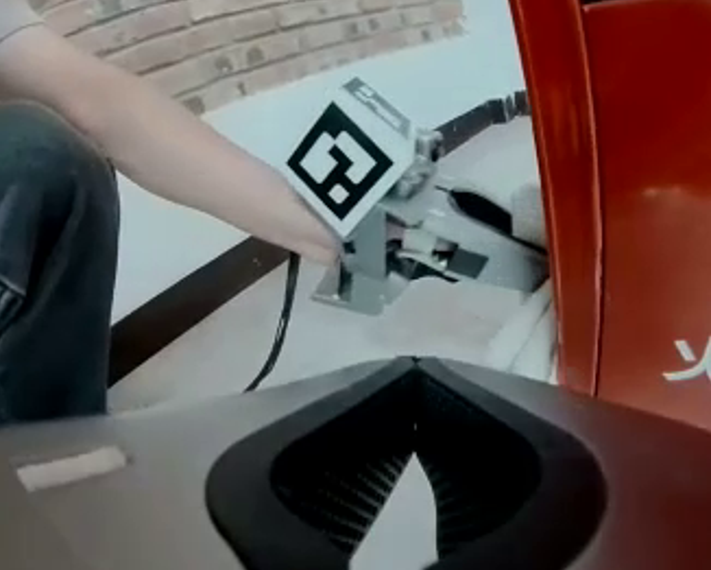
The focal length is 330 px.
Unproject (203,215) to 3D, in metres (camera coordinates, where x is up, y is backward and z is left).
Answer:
(0.125, -0.630, 0.300)

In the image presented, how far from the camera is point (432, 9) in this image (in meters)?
0.788

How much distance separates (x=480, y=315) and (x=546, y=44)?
385 mm

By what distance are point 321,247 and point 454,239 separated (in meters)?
0.107

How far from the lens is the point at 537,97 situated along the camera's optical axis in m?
0.090

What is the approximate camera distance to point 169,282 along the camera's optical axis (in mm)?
621

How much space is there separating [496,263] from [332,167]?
0.383ft

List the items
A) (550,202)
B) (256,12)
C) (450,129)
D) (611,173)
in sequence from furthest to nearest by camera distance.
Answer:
(450,129), (256,12), (550,202), (611,173)

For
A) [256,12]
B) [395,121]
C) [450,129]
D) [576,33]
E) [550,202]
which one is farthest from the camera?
[450,129]

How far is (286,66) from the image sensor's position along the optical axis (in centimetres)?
64.3

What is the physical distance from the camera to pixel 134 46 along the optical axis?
0.474 metres

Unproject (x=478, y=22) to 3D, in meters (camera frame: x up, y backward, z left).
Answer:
(0.896, -0.847, -0.403)

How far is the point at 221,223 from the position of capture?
2.133 ft

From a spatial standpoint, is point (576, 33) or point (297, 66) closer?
point (576, 33)

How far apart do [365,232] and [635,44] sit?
16.3cm

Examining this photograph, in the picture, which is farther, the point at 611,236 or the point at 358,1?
the point at 358,1

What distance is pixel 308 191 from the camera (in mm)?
195

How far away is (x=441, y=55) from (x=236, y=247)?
830mm

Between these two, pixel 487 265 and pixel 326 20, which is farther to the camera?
pixel 326 20

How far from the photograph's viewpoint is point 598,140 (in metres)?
0.084

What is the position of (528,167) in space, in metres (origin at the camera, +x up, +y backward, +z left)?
(0.261, -0.654, -0.398)

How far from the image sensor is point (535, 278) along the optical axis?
197 mm

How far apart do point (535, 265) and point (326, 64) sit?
744 millimetres
